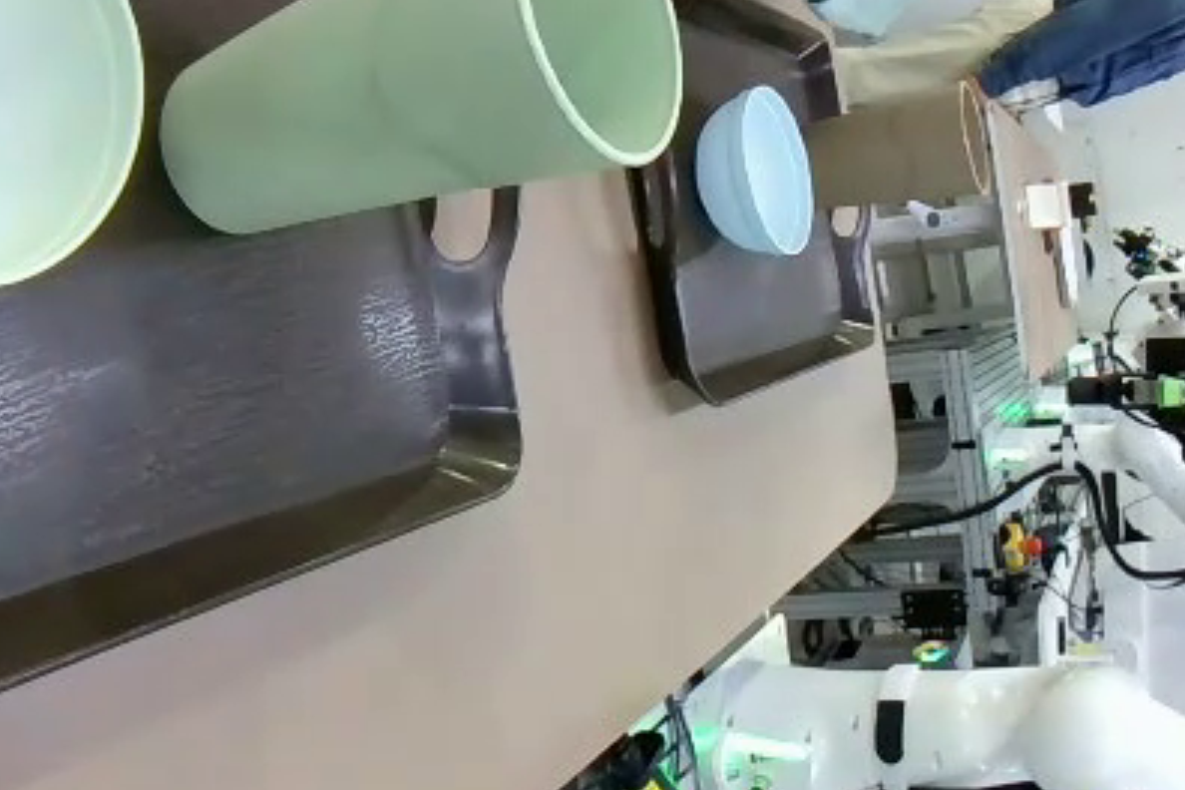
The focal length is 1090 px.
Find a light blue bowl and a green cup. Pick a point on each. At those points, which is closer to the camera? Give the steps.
Light blue bowl: pixel (749, 157), depth: about 71.9 cm
Green cup: pixel (504, 52), depth: about 27.4 cm
Compare the depths: 27.4 < 71.9
Answer: green cup
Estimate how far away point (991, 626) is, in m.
3.012
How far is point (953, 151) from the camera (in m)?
0.802
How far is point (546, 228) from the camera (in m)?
0.642
